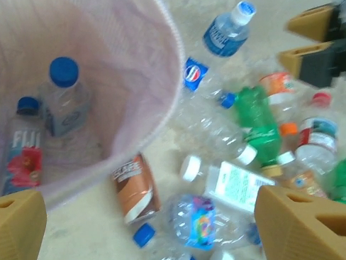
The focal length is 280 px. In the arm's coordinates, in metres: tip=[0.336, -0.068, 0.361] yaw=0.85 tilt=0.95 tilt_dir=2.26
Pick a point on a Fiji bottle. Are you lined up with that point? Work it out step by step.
Fiji bottle: pixel (23, 153)
Where the gripper would land, going straight down: (92, 231)
Offset right in the image ≈ -0.097 m
Offset up in the image ≈ 0.084 m
Image right, in the arm's axes = (cos(yaw), sin(yaw)) = (cos(0.85), sin(0.85)) = (0.660, 0.751)
Image up, in the arm's axes = (-sin(yaw), cos(yaw)) = (-0.751, 0.660)
Move = offset right × image right + offset up × image up = -0.097 × (0.660, 0.751) + 0.084 × (-0.751, 0.660) = (-0.127, -0.017) m
Goal = tip + move = (0.336, -0.068) + (-0.127, -0.017) = (0.209, -0.085) m
Length of the move = √((-0.127)² + (-0.017)²) = 0.128 m
Lined up (within 0.02 m)? 0.128 ≥ 0.02, so no
